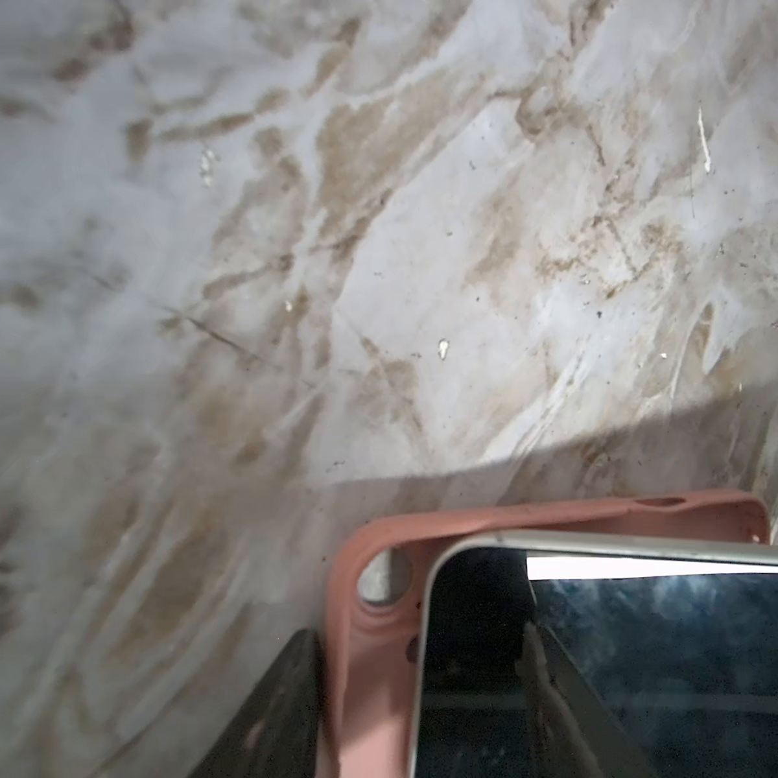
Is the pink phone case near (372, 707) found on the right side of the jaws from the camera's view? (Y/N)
N.
